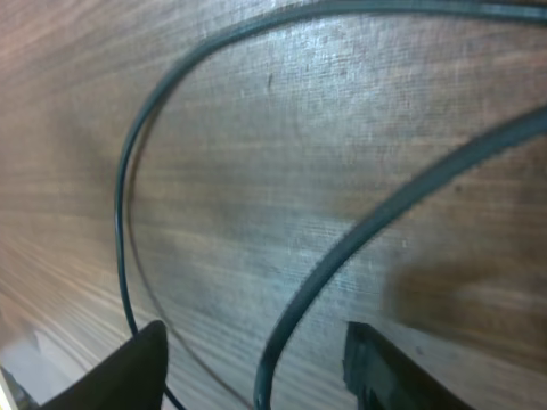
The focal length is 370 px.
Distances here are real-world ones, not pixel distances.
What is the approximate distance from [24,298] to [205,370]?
0.916 feet

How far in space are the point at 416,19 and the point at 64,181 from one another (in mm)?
201

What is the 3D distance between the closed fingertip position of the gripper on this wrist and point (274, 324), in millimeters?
41

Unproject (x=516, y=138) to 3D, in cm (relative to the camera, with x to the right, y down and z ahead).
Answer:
(4.7, -1.3, 7.2)

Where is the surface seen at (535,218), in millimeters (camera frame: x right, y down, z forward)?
(52, 3, 75)

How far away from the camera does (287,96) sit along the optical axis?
0.331ft

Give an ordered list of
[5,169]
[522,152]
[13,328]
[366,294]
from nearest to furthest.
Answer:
[522,152] → [366,294] → [5,169] → [13,328]

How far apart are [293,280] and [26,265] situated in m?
0.293

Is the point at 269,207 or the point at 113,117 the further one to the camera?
the point at 113,117

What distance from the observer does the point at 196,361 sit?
17.9cm

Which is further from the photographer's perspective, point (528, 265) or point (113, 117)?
point (113, 117)

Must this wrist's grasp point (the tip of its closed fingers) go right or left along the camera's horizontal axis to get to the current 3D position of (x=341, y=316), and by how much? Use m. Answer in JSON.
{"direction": "right", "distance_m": 0.024}

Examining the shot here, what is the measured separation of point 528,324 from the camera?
0.082 m

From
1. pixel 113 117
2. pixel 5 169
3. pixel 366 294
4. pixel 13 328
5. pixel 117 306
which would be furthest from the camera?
pixel 13 328

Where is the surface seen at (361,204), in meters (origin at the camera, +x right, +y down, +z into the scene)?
(0.023, 0.000, 0.098)

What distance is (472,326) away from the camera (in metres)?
0.090

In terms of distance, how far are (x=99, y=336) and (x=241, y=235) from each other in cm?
18.5

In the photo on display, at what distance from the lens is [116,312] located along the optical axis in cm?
22.1

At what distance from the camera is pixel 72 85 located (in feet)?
0.555

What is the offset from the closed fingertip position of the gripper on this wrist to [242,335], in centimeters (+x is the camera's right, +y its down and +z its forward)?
(-0.9, 1.8, 5.4)

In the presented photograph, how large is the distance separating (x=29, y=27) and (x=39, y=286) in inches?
8.60

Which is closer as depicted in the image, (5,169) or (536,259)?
(536,259)

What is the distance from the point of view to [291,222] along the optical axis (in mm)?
114

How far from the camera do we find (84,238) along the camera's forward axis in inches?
8.48

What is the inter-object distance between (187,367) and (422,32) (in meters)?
0.179

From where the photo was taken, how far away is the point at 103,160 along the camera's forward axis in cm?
17.3

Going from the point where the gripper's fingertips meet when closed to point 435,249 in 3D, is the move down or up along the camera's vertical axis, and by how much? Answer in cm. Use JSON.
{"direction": "up", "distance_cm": 2.4}
